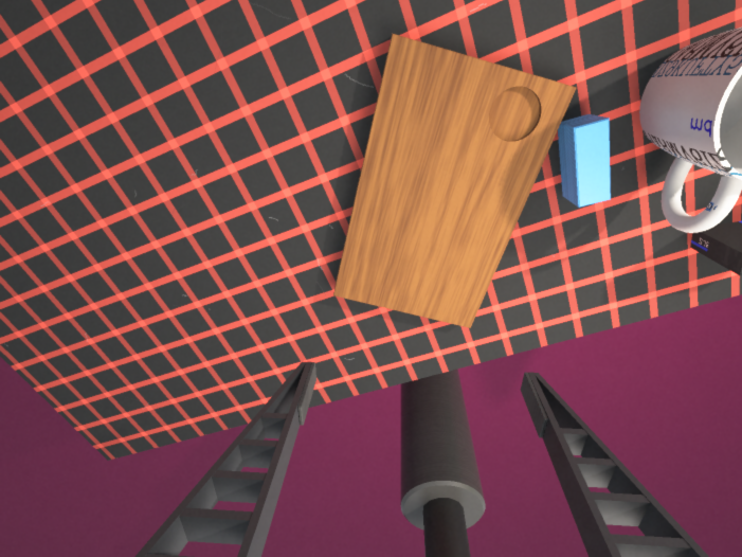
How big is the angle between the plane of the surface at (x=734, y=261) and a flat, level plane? 90°
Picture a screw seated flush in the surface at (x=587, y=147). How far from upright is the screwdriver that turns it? 0°
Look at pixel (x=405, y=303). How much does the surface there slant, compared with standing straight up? 90°
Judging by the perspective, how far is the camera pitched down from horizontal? 62°
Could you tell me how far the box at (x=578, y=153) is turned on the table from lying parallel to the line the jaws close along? 73°
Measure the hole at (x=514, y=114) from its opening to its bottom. 4 millimeters
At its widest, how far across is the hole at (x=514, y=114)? 32 millimeters
